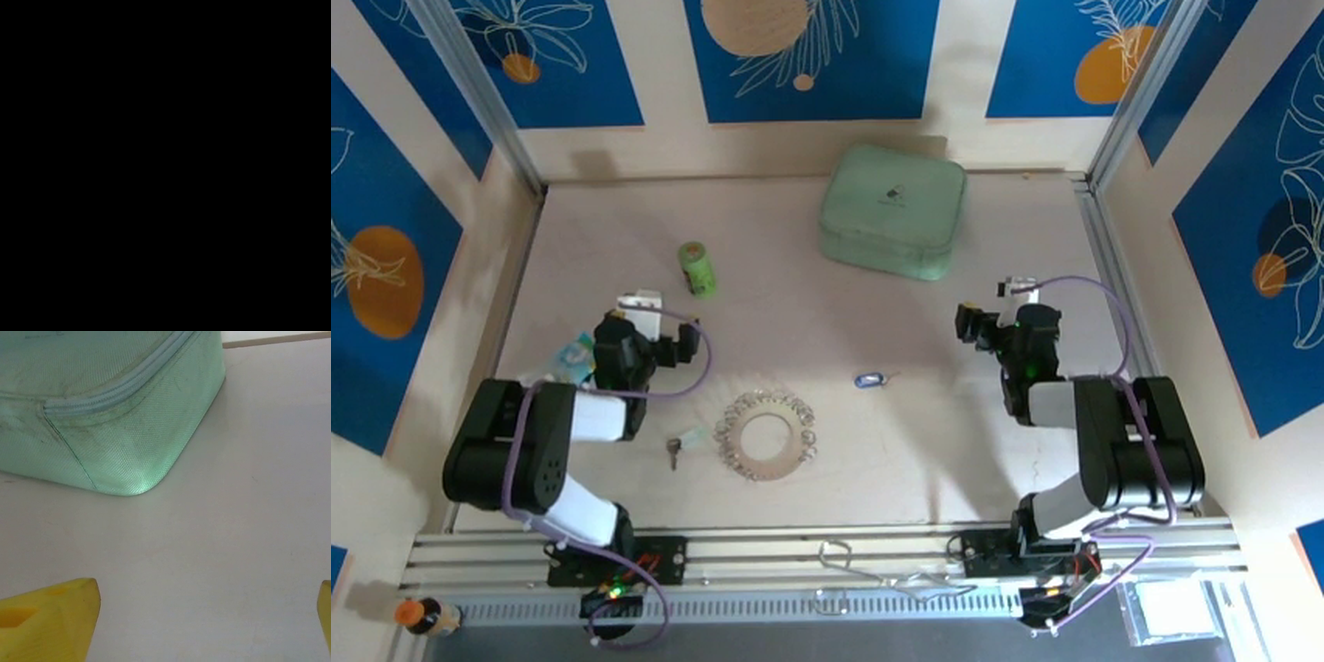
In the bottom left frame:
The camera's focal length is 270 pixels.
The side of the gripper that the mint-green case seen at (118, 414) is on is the left.
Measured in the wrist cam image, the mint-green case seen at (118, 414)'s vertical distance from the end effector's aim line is 43 millimetres up.
